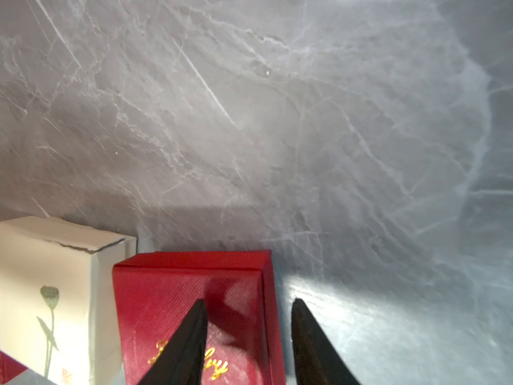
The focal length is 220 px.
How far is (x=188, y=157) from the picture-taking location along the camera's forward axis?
0.438 feet

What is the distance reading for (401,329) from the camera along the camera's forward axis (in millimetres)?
112

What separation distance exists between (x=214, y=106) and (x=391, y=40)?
0.300 feet

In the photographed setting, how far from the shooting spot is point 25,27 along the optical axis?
0.524 ft

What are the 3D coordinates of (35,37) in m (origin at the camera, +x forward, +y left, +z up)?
(0.158, 0.173, 0.112)

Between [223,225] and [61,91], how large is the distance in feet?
0.52

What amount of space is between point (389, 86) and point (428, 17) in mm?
29

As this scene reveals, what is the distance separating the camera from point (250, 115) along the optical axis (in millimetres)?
120

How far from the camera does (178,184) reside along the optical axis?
0.14 metres

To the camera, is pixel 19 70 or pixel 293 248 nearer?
pixel 293 248

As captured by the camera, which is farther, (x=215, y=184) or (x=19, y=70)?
(x=19, y=70)

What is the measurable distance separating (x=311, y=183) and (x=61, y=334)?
0.17 meters

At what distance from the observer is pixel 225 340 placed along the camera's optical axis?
9.7cm

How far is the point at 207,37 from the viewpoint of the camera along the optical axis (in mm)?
122

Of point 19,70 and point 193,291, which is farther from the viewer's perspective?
point 19,70

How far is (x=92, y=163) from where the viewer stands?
15.5cm

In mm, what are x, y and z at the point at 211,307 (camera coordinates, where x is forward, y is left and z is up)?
(97, 21, -48)
